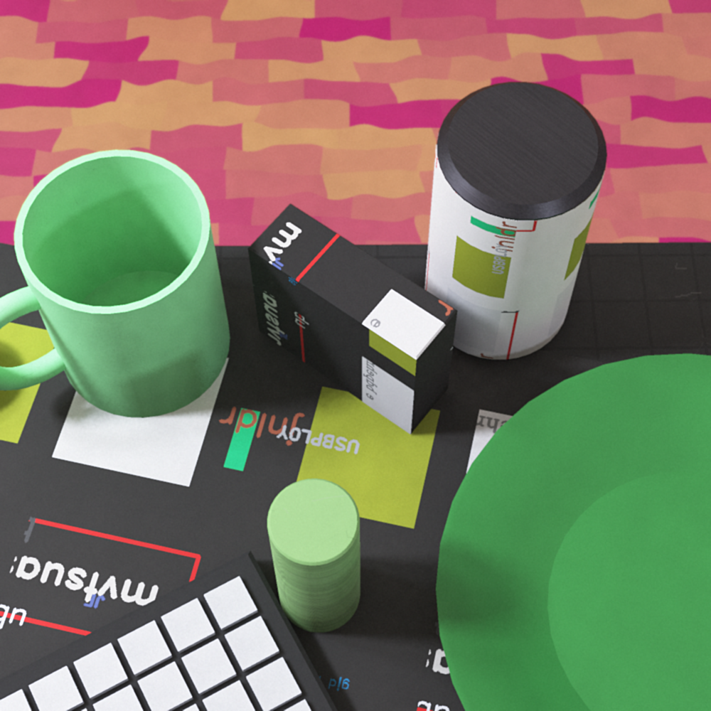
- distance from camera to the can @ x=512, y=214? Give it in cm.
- 51.0cm.
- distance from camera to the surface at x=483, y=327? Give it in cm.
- 58.7cm.
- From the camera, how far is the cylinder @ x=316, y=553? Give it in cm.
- 48.4cm.
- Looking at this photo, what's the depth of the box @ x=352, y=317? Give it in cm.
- 54.5cm.
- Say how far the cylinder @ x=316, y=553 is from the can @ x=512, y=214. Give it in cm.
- 14.6cm.
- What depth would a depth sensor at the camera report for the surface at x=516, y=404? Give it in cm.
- 60.5cm.
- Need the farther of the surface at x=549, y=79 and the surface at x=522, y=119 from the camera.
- The surface at x=549, y=79.
